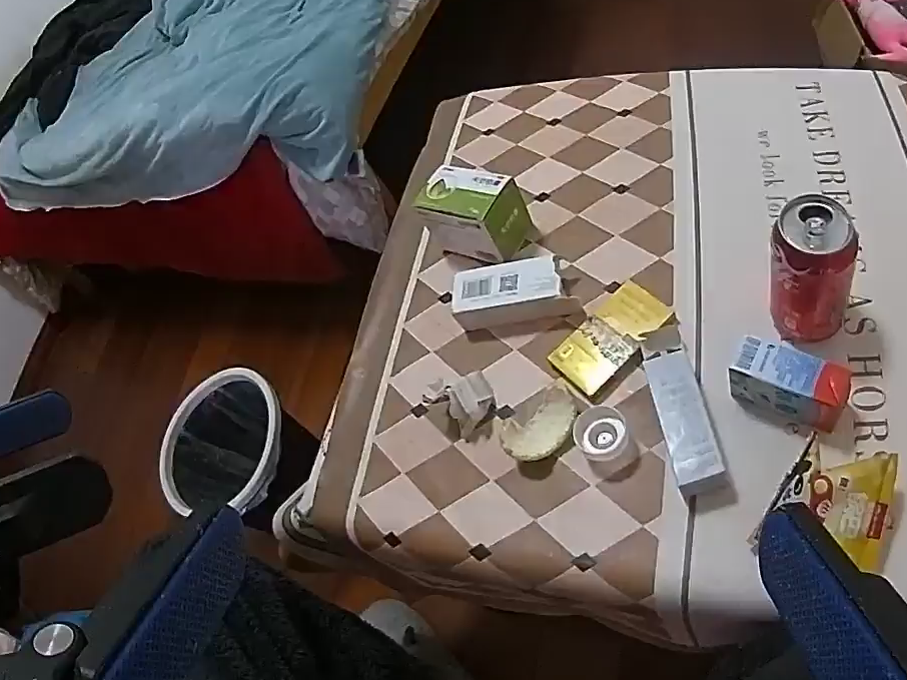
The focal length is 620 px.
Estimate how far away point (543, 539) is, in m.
0.45
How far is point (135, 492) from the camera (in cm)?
124.1
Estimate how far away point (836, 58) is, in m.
1.04
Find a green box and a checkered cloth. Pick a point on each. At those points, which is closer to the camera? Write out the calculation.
Green box: at (475, 211), depth ≈ 55.3 cm
Checkered cloth: at (469, 519), depth ≈ 48.1 cm
Comparison: 48.1 < 55.3
Closer: checkered cloth
